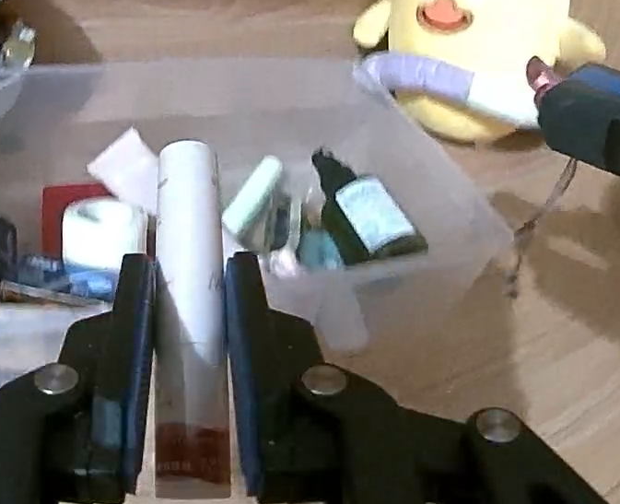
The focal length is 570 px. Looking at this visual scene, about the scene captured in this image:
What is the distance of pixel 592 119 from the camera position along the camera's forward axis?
125 mm

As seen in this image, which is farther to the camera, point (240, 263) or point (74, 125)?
point (74, 125)

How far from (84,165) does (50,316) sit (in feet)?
0.55

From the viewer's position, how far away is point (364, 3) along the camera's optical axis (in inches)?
18.39

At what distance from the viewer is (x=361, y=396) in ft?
0.28

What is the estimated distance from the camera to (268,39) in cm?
44.9

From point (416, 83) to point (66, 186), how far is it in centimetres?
24.3

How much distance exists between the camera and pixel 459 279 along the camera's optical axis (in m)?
0.27

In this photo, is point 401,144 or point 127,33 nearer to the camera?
point 401,144

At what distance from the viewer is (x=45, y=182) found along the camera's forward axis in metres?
0.30

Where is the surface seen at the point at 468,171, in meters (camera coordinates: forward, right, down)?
(0.429, 0.125, -0.057)

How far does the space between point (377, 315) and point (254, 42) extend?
286 mm

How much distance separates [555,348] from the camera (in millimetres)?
319

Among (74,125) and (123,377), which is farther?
(74,125)

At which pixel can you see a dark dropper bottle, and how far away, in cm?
(364,210), 29.9 cm

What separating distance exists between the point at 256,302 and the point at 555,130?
0.287 ft

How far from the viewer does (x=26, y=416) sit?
2.79 inches

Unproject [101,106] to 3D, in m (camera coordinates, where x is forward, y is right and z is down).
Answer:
(0.284, -0.112, -0.078)
